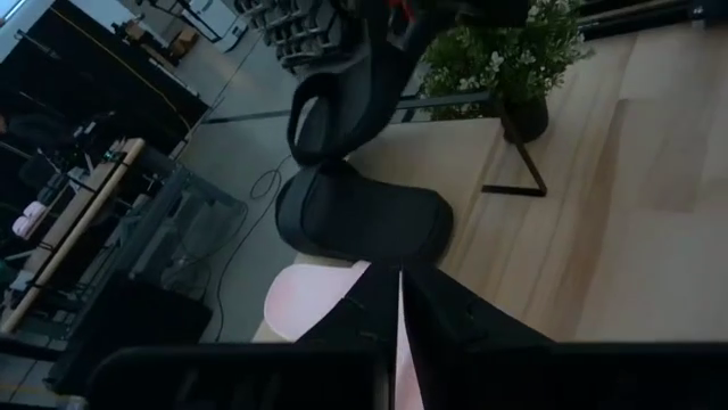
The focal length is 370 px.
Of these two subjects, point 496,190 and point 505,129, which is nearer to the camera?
point 505,129

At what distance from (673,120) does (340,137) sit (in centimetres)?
38.0

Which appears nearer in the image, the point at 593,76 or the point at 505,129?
the point at 505,129

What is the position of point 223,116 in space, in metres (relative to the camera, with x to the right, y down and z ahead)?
(-1.683, -1.073, 4.325)

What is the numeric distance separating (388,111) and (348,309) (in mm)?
279

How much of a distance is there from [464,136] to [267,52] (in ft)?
15.62

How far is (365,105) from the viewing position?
32.9 cm

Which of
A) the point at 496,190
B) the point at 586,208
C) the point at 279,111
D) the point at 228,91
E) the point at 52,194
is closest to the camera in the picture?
the point at 586,208

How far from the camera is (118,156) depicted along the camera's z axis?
219.7cm

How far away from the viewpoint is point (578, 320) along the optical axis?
37.0cm

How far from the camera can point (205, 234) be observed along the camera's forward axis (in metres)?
3.01

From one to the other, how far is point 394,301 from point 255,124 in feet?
12.44

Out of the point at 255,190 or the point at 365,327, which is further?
the point at 255,190

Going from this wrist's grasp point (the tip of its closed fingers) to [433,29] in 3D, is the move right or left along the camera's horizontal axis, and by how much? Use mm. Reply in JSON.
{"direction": "right", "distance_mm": 46}

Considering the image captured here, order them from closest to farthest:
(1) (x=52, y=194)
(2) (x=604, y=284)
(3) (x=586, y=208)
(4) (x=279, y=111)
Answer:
1. (2) (x=604, y=284)
2. (3) (x=586, y=208)
3. (1) (x=52, y=194)
4. (4) (x=279, y=111)

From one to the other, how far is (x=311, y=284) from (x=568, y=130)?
39.1 cm

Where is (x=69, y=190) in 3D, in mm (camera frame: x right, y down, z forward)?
(-1718, -99, 2111)

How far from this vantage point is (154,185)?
8.550ft

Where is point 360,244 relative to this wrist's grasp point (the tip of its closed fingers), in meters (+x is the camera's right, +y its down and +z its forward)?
(-0.016, 0.017, 0.252)

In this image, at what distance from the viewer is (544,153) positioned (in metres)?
0.49

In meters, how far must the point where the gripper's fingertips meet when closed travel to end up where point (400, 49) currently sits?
0.25

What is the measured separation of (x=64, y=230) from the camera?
6.315ft

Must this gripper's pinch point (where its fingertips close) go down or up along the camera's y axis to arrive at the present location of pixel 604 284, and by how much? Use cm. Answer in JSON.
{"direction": "down", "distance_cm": 5.9}

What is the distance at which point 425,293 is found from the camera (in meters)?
0.08

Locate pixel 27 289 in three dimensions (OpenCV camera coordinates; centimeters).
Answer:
(-167.0, 40.4, 179.8)

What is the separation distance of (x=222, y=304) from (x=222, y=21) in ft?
15.31

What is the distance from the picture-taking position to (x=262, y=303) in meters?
2.12
